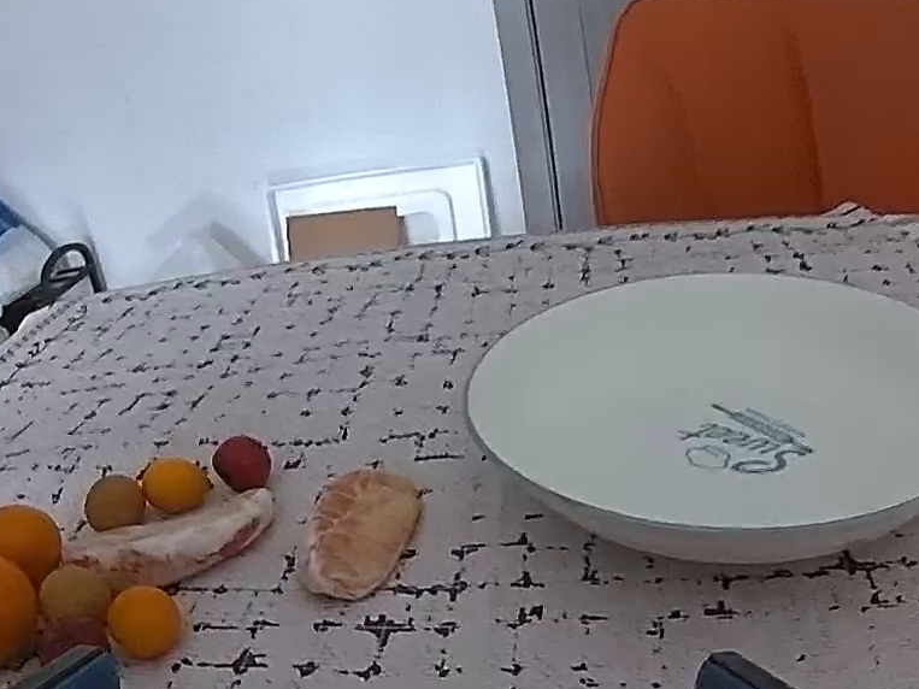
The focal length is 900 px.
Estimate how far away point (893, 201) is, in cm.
76.4
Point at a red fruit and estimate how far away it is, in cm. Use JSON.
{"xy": [239, 458], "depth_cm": 36.9}
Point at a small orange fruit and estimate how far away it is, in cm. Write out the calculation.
Position in the image: (145, 622)
Opposite edges: (128, 587), (162, 655)
Size in the image = √((162 - 128)² + (655 - 587)²) = 76 px
Actual size ≈ 2.6 cm
Depth = focal length × actual size / size in the image = 900 × 2.6 / 76 = 30.8 cm
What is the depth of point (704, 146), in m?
0.76
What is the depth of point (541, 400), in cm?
35.7
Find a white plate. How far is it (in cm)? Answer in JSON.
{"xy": [726, 420], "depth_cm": 35.0}
